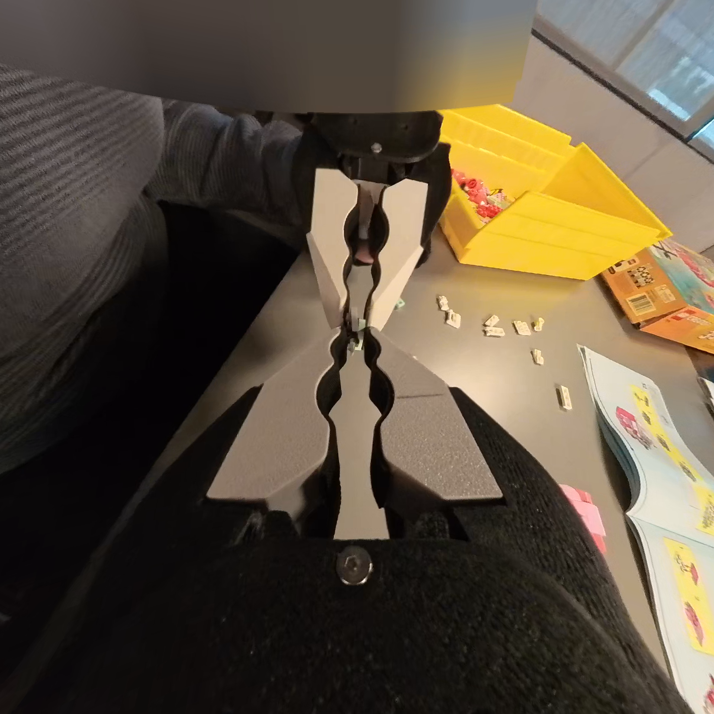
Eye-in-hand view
- depth of the spot at (x=546, y=66): 81.6 inches.
- the spot at (x=7, y=501) to the spot at (x=668, y=84) dist: 140.6 inches.
- distance camera to the spot at (x=523, y=291): 15.1 inches.
- the spot at (x=7, y=501) depth estimate: 7.9 inches.
- real distance the spot at (x=523, y=291) to the spot at (x=597, y=203): 9.1 inches.
- camera-to-spot at (x=668, y=84) distance: 80.3 inches.
